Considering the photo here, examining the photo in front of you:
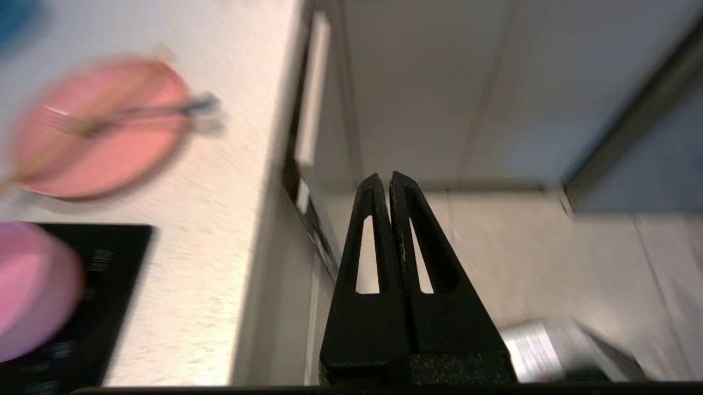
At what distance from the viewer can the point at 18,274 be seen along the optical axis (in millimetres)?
314

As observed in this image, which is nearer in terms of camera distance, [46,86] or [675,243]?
[46,86]

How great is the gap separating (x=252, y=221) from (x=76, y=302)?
0.543 feet

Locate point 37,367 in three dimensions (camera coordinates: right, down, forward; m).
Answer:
(-0.253, 0.134, 0.288)

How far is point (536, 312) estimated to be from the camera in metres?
1.094

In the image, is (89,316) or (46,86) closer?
(89,316)

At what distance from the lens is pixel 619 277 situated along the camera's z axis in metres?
1.114

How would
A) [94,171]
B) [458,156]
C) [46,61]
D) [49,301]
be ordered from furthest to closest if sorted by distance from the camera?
[458,156] > [46,61] > [94,171] > [49,301]

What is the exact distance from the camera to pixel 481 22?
686 millimetres

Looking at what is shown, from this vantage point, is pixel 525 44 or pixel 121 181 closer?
pixel 121 181

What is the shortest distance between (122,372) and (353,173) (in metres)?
0.918

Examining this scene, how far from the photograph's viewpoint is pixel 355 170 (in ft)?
3.760

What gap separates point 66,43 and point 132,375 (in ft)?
1.693

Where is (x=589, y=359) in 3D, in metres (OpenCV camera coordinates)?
(0.545, 0.356, 0.802)

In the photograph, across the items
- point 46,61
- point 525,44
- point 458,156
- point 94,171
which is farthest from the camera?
point 458,156

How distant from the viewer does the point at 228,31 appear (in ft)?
1.668

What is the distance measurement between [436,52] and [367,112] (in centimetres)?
23.4

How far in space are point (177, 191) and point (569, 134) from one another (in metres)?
0.990

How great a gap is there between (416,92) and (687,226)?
1.063m

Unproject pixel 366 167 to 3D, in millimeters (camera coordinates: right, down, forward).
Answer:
(53, -114, 1144)

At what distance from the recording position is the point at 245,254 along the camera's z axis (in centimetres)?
32.9

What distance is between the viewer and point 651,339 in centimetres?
103.3

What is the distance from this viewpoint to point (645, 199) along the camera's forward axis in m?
1.094
